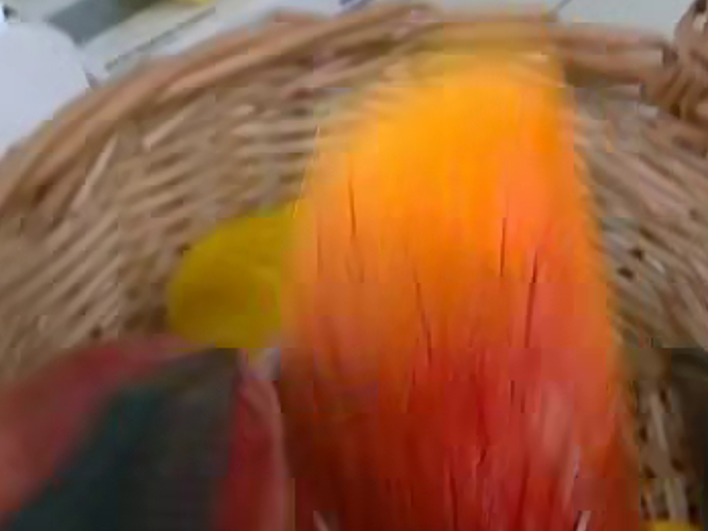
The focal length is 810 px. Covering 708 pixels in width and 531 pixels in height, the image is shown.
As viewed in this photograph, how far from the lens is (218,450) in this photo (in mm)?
93

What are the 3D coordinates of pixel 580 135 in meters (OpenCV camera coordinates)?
(0.054, -0.031, 0.193)

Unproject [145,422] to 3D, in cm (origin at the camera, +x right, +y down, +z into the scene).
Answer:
(-2.0, 1.5, 7.7)

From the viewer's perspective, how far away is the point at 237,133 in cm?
19.2

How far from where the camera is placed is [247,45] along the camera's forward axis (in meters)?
0.180

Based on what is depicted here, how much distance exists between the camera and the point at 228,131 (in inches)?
7.52

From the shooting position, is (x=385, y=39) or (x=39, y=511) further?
(x=385, y=39)

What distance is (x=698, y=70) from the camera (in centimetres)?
16.7

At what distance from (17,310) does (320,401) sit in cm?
10.1

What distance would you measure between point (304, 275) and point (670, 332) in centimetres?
13.2

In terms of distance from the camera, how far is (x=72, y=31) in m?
0.321

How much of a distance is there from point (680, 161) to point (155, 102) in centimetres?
11.7

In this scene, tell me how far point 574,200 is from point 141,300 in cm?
12.7

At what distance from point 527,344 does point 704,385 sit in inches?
0.84

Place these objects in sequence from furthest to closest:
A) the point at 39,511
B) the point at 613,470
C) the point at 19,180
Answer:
1. the point at 19,180
2. the point at 613,470
3. the point at 39,511

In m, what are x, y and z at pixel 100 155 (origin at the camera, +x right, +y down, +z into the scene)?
(-0.054, -0.023, 0.176)

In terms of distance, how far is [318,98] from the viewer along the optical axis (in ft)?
0.636

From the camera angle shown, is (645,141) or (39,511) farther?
(645,141)

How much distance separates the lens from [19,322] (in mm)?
175

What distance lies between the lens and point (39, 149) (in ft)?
0.533

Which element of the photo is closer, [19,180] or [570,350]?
[570,350]

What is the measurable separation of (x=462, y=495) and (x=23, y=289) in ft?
0.393

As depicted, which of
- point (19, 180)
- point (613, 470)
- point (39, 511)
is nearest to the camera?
point (39, 511)
